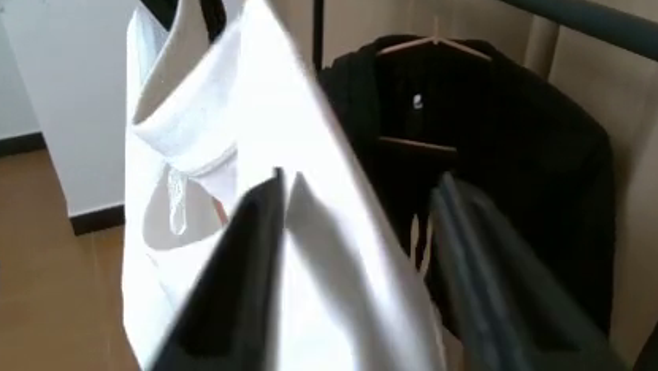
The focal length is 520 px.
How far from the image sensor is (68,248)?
202.9 cm

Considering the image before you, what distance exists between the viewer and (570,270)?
642 mm

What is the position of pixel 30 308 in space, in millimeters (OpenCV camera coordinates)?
(-1052, 435, 1764)

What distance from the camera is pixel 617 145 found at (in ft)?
1.959

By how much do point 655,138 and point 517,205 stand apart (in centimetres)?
16.4

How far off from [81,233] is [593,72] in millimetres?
2041

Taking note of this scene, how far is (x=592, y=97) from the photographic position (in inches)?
23.82

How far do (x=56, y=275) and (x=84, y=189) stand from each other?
37.0 centimetres

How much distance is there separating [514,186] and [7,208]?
7.602 feet

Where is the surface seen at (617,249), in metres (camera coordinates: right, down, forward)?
(0.368, 0.082, 0.644)

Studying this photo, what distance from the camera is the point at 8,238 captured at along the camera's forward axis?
2.078m

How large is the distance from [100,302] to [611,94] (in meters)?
1.723

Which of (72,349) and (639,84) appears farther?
(72,349)

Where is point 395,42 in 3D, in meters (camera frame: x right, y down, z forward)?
(0.079, -0.168, 0.615)

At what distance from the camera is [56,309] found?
1755 mm

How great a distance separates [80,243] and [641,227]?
6.605ft

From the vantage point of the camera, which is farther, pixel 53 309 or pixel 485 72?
pixel 53 309

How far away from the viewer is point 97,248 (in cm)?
202.5

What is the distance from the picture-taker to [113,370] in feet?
5.042

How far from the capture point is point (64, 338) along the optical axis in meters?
1.647

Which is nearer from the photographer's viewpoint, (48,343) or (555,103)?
(555,103)
